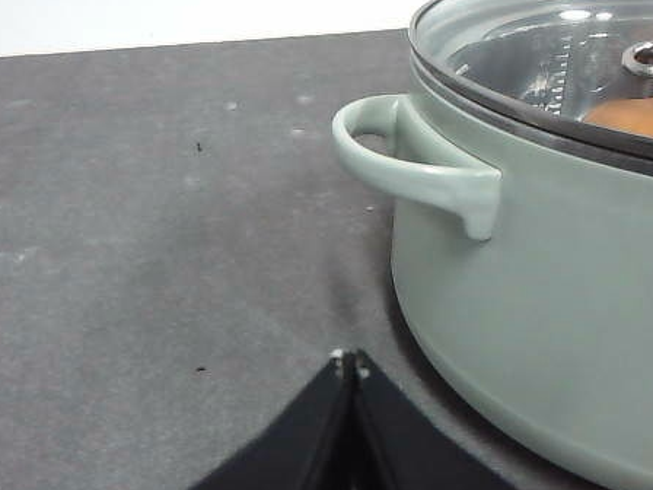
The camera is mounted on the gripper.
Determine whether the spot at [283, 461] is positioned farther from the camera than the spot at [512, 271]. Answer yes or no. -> No
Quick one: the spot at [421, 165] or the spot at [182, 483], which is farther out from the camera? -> I think the spot at [182, 483].
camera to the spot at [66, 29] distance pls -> The depth is 71.0 centimeters.
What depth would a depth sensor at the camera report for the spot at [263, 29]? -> 74.6 centimeters, roughly.
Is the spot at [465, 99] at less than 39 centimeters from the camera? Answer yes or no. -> Yes
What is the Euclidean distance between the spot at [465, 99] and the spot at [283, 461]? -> Roughly 14.8 centimeters in a straight line.
